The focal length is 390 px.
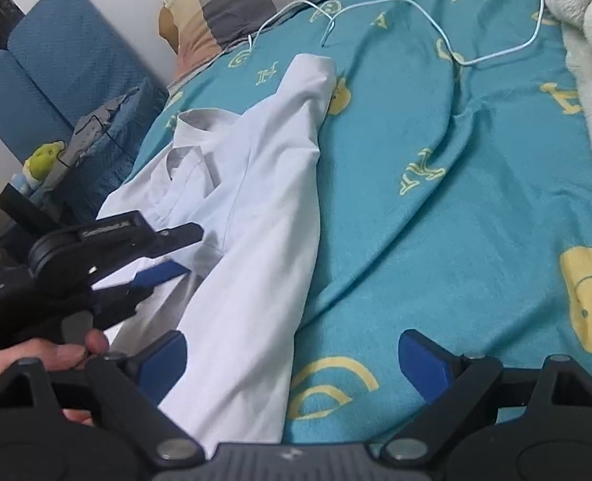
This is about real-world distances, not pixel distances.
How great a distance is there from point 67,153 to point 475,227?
1.115m

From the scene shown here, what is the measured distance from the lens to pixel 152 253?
11.38 inches

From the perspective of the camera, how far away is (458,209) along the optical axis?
0.894ft

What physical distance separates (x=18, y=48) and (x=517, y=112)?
154.0 cm

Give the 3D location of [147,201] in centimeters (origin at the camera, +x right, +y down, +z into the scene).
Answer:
(-19.7, -5.2, 49.5)

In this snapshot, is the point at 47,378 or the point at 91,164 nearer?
the point at 47,378

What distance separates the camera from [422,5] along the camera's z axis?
0.520m

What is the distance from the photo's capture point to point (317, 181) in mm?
363

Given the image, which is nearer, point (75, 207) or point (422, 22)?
point (422, 22)

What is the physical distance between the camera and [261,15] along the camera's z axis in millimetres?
794

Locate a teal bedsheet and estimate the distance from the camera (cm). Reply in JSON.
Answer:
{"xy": [434, 190], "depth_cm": 29.0}

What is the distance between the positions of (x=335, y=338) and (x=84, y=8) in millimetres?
1382

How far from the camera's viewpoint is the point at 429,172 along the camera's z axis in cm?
29.1

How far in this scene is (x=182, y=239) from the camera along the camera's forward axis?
0.301 metres

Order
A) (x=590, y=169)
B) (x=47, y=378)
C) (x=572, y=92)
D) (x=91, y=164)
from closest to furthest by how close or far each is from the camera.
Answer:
(x=47, y=378)
(x=590, y=169)
(x=572, y=92)
(x=91, y=164)

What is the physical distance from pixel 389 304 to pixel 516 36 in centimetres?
34.9

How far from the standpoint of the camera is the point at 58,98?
119.2 centimetres

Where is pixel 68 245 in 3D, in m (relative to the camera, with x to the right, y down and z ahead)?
(-0.148, 0.003, 0.226)
